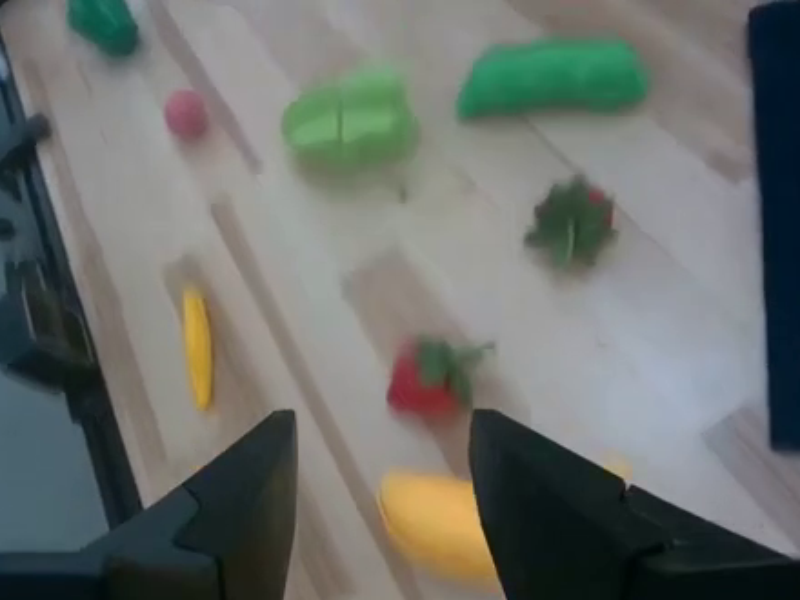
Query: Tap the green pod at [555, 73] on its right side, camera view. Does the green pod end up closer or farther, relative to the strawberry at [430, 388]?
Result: Closer
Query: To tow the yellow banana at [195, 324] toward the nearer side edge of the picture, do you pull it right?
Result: No
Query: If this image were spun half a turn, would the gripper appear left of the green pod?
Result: No
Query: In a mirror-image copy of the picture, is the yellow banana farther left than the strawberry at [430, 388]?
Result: No
